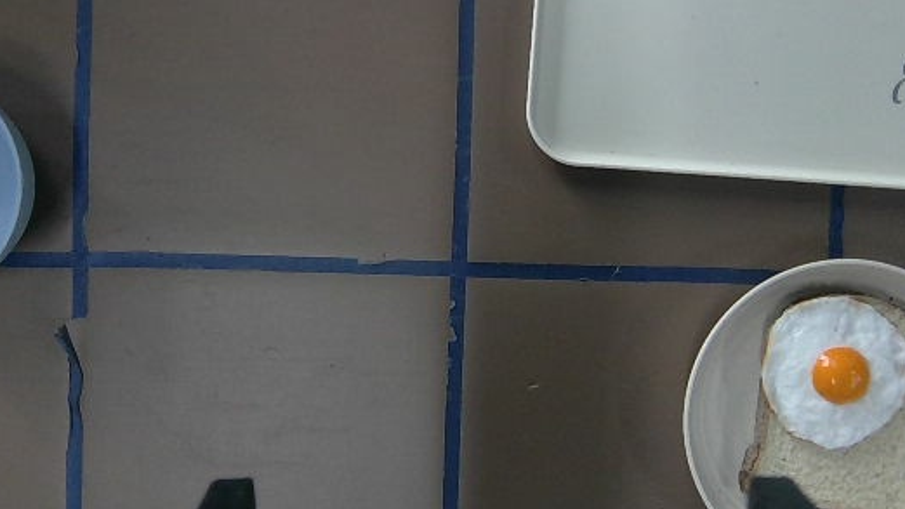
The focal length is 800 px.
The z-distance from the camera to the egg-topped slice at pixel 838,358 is 19.0 in.
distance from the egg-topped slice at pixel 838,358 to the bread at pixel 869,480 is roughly 3.3 in
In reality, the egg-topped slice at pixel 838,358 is 3.6 in wide.
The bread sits 19.6 in from the camera.
